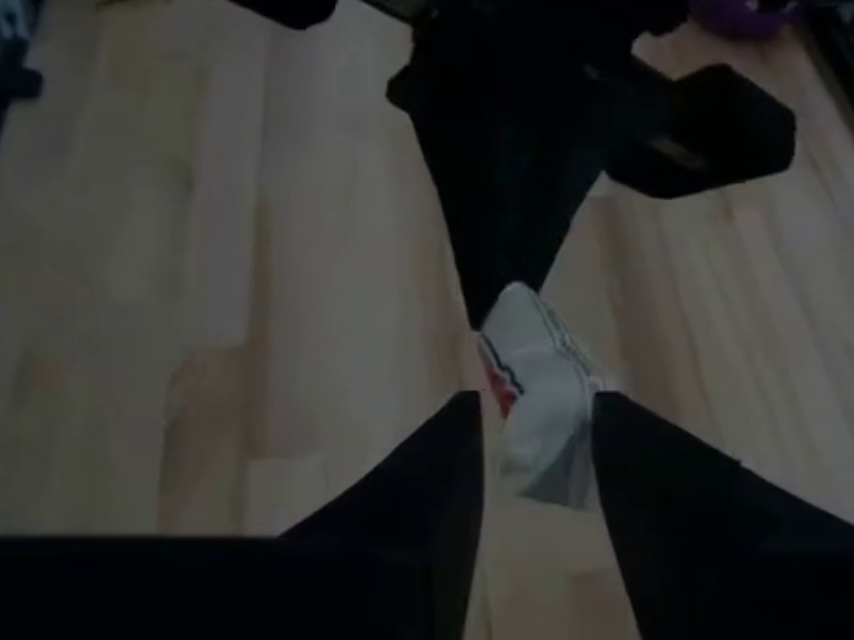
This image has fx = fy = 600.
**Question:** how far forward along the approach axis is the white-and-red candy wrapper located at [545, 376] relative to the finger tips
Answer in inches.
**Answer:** 0.7 in forward.

